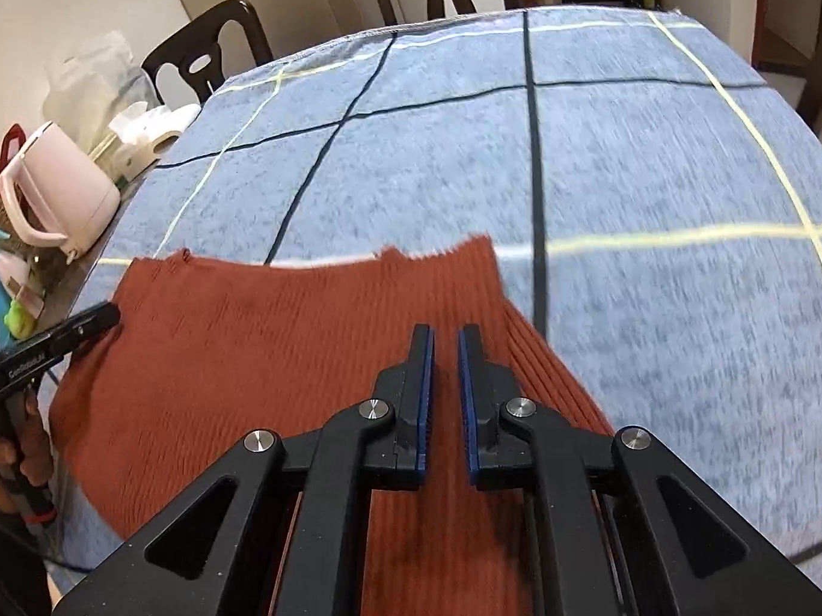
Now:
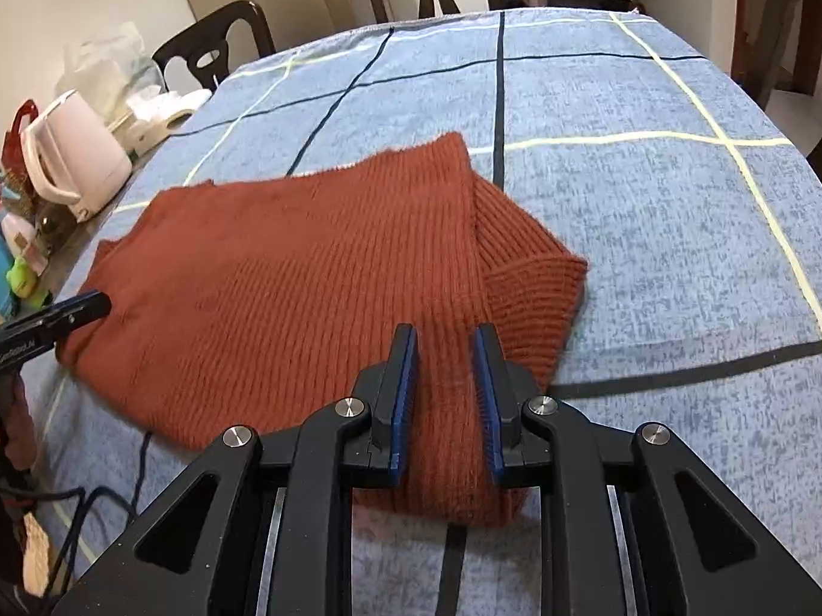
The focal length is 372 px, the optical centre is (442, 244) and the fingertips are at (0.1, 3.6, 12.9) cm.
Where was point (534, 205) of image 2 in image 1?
[588, 364]
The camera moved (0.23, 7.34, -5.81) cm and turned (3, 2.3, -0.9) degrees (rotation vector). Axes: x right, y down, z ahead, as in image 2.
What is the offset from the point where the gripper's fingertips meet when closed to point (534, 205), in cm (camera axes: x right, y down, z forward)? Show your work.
In image 1: (588, 364)
Lens distortion: noticeable, but triangulation still works here
Without the rotation = (588, 364) rotated by (-3, -2.3, 0.9) degrees = (571, 386)
Shift in y = 386 - 205 = 181 px
Pixels from centre = 386 - 244 = 142 px
Depth = (focal length * move down - pixels from centre * move ahead) / shift = (372 * 7.34 - 142 * (-5.81)) / 181 = (2730.48 - (-825.02)) / 181 = 3555.5 / 181 = 19.6 cm
Right of the camera = (x - centre x) * depth / focal length = (534 - 442) * 19.6 / 372 = 4.8 cm
Down from the camera = (y - centre y) * depth / focal length = (205 - 244) * 19.6 / 372 = -2.1 cm
From the fingertips = (right, down, depth) - fingertips = (4.8, -2.1, 19.6) - (0.1, 3.6, 12.9) = (4.7, -5.7, 6.7) cm
Between the fingers? no
